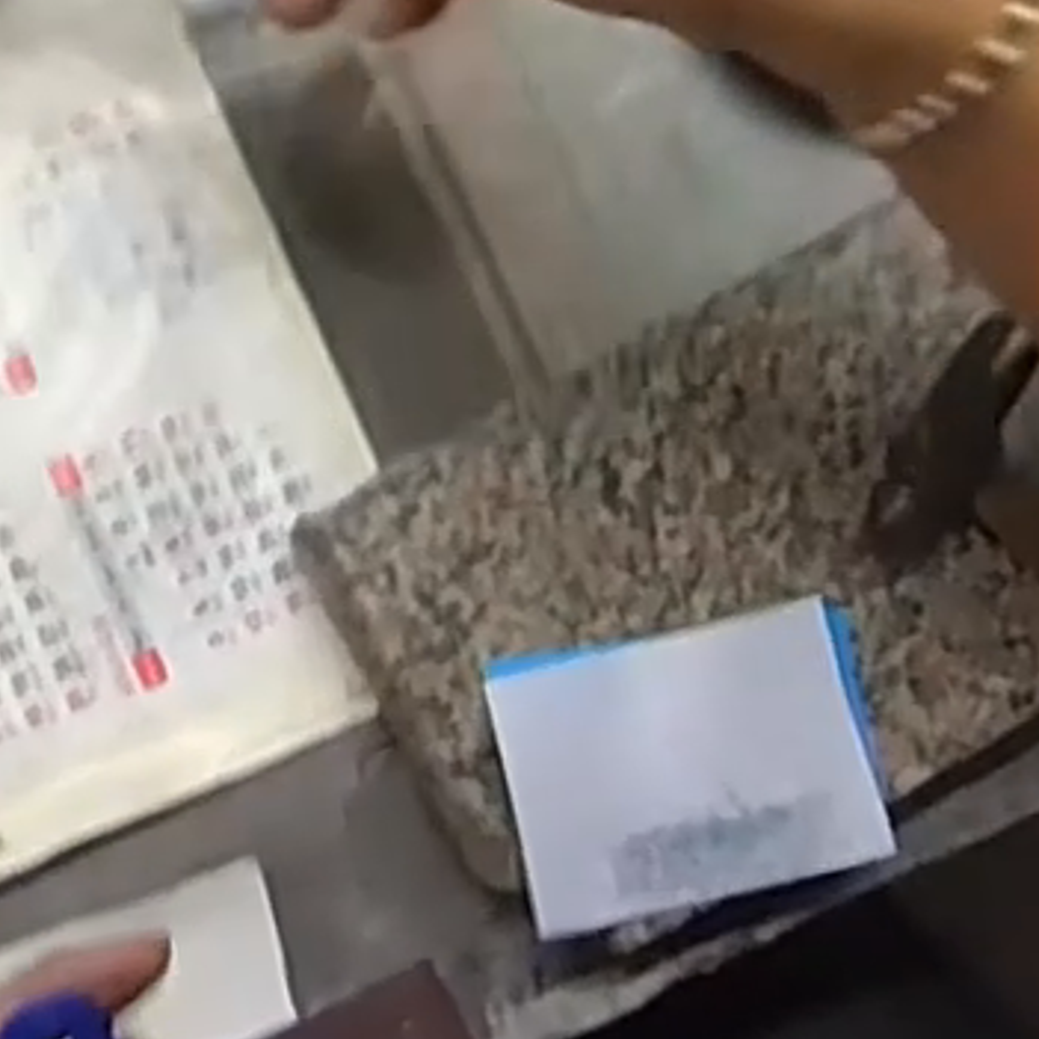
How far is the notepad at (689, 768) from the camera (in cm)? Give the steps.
Edges: (509, 809), (869, 732)
Physical size ≈ 8.9 cm
Size in the image = √((869 − 509)² + (809 − 732)²) = 368 px
Focal length ≈ 1780 px
Distance = focal length × physical size ÷ size in the image = 1780 × 8.9 ÷ 368 = 43.0 cm
